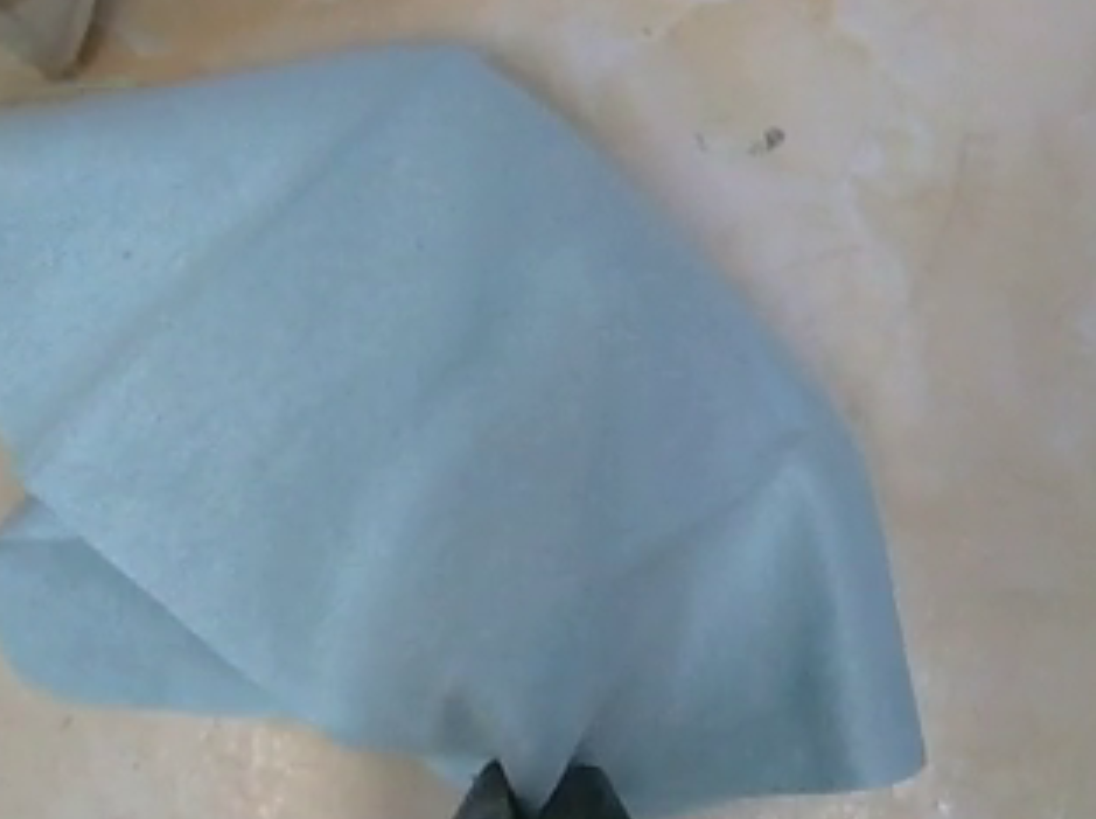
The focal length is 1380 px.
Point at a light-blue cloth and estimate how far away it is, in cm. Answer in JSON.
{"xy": [400, 435], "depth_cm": 14.2}
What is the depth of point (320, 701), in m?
0.146
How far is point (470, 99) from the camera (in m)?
0.135
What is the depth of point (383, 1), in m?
0.139
